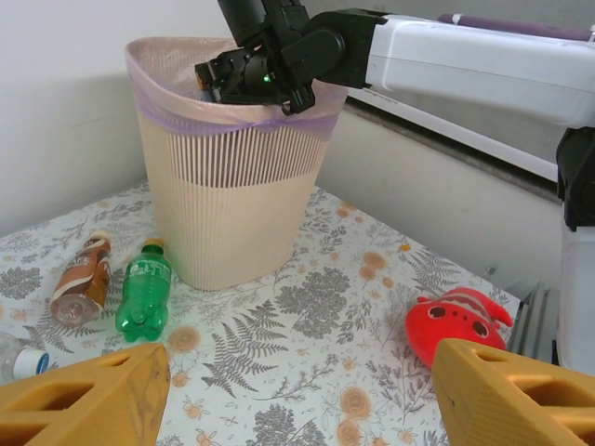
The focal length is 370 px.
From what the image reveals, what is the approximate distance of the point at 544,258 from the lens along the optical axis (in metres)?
0.751

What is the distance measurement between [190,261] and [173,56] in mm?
292

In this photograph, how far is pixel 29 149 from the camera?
576 millimetres

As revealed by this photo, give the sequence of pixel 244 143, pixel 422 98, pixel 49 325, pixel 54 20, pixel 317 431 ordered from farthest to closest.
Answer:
pixel 422 98
pixel 54 20
pixel 49 325
pixel 317 431
pixel 244 143

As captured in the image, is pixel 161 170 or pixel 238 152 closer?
pixel 238 152

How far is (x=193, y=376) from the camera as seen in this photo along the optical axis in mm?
448

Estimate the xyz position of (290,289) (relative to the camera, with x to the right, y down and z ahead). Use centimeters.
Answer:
(-0.5, 10.7, 59.0)

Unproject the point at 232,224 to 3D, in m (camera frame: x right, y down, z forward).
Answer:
(-0.077, 0.002, 0.469)

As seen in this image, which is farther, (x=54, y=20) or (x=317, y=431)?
(x=54, y=20)

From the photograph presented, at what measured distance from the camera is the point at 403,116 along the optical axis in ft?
2.553

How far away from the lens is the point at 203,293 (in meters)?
0.550

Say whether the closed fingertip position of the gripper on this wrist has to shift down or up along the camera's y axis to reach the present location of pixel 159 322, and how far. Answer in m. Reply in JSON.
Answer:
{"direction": "down", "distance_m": 0.089}

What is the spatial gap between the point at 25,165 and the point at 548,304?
0.947 metres

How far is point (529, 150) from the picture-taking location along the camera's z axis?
0.669m

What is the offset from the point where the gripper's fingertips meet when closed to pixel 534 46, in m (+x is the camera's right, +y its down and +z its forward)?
(0.172, -0.163, 0.169)

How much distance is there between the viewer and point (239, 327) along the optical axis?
51.5cm

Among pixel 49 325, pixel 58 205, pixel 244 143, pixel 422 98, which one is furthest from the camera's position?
pixel 422 98

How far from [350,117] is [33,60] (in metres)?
0.622

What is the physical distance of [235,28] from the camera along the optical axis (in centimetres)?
35.3

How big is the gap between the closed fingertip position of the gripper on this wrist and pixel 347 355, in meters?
0.453

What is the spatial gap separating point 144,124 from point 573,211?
0.426 meters

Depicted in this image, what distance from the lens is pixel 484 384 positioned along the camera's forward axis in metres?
0.069

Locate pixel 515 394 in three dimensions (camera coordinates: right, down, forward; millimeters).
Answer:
(39, 30, 64)

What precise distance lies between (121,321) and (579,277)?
0.485 metres

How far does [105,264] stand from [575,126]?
54.4 cm

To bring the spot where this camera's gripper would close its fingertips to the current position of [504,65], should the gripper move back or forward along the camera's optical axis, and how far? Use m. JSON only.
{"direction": "forward", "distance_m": 0.181}
